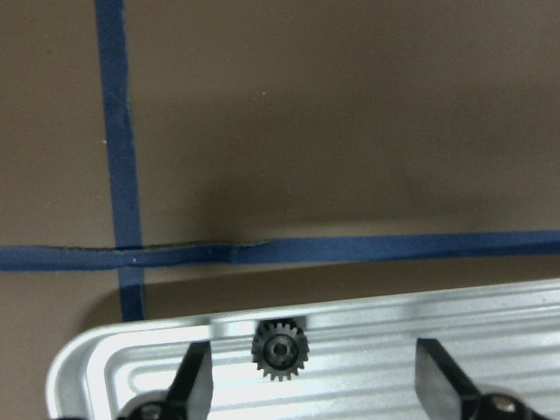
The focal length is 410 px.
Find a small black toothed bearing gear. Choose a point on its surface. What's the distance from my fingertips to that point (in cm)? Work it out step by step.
Where the fingertips would meet: pixel (311, 356), depth ≈ 16.0 cm
Small black toothed bearing gear: pixel (281, 349), depth ≈ 16.7 cm
Ahead = object depth − fingertip depth = 16.7 − 16.0 = 0.7 cm
Right of the fingertips ≈ -1.2 cm
Down from the fingertips ≈ 0.0 cm
Distance = √(ahead² + right² + down²) = √(0.7² + (-1.2)² + 0.0²) = 1.4 cm
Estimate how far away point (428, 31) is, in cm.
15.8
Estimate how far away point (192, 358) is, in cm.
13.6
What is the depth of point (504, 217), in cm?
17.1
